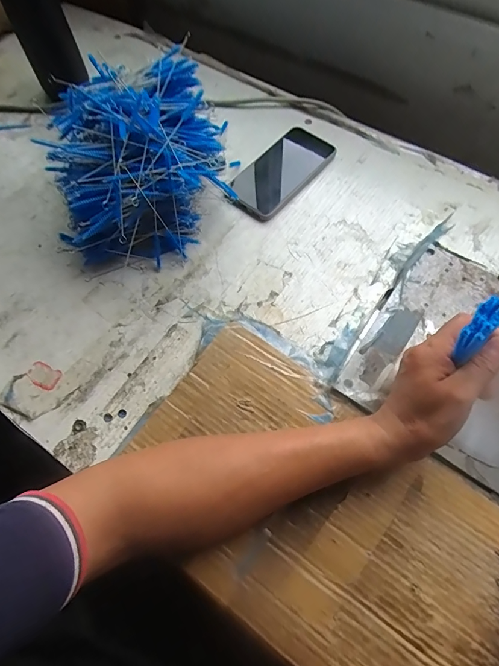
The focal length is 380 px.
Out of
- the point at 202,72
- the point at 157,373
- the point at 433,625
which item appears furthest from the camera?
the point at 202,72

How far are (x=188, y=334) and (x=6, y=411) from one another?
0.204 metres

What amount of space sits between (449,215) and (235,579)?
1.605ft

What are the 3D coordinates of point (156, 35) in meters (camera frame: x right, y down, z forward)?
(-0.176, -0.563, 0.714)

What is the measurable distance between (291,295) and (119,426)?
238mm

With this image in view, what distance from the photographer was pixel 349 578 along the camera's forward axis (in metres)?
0.323

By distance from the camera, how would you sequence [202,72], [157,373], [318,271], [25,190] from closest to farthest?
[157,373] < [318,271] < [25,190] < [202,72]

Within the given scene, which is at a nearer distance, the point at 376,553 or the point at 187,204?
the point at 376,553

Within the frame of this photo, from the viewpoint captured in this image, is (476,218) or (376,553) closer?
(376,553)

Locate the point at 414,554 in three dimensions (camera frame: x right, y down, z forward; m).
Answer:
(0.144, 0.193, 0.329)

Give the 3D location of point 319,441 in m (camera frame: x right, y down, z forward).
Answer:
(0.058, 0.091, 0.316)

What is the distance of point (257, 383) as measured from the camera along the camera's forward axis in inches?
15.59

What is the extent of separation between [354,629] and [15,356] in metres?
0.422

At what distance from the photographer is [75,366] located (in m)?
0.412

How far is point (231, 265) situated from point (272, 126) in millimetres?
253

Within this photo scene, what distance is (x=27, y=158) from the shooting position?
1.825ft

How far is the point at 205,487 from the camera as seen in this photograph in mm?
292

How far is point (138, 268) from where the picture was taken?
18.20 inches

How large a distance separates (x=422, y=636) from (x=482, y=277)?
0.365 meters

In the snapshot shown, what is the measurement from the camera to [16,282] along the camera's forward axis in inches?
18.03

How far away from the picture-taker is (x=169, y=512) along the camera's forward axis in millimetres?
282

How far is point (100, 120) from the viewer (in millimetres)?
416
